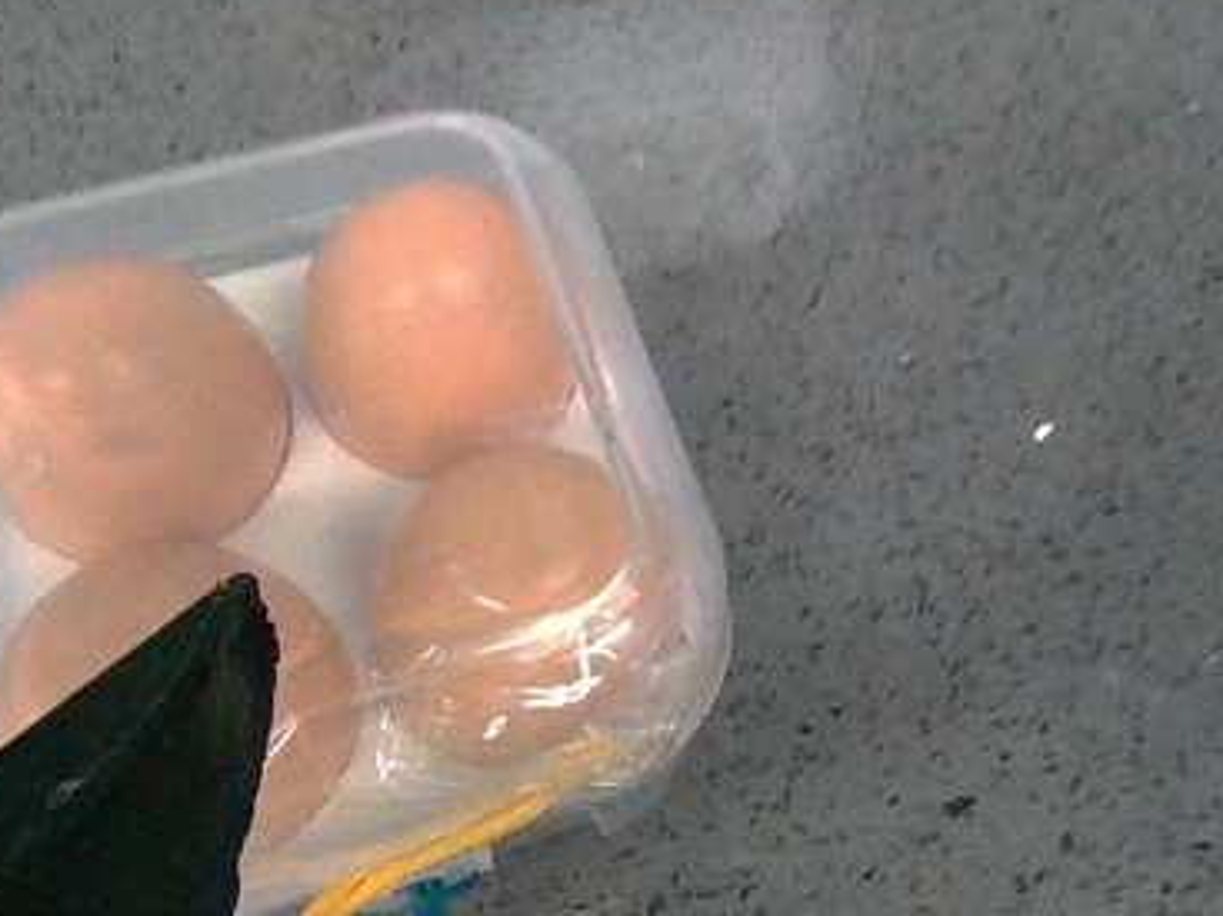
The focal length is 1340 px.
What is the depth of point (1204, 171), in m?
0.288
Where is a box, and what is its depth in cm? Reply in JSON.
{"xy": [234, 204], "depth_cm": 19.0}
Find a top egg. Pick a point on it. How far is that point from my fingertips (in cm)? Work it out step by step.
Where the fingertips would meet: pixel (812, 630), depth ≈ 10.2 cm
Top egg: pixel (434, 338), depth ≈ 18.2 cm
Ahead = object depth − fingertip depth = 18.2 − 10.2 = 8.0 cm
Right of the fingertips ≈ -4.5 cm
Down from the fingertips ≈ -2.3 cm
Total distance = √(ahead² + right² + down²) = √(8.0² + (-4.5)² + (-2.3)²) = 9.5 cm
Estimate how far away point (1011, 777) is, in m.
0.211
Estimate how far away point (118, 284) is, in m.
0.177
